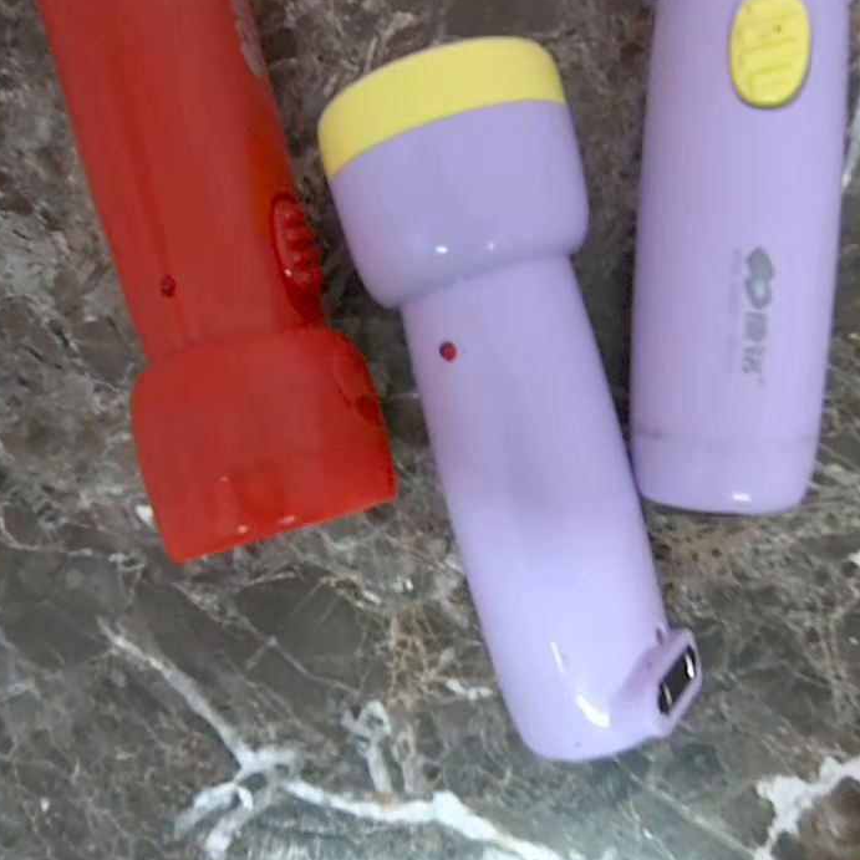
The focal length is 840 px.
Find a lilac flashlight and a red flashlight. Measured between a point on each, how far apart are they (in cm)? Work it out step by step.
Lilac flashlight: pixel (451, 152), depth: about 13.7 cm
Red flashlight: pixel (259, 437), depth: about 14.4 cm
Offset across the image: about 5.5 cm
Depth offset = 14.4 - 13.7 = 0.7 cm
Straight-line distance = sqrt(offset across the image^2 + depth offset^2) = sqrt(5.5^2 + 0.7^2) = 5.5 cm
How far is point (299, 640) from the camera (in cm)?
19.0
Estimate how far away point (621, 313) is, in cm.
18.0
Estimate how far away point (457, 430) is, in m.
0.151
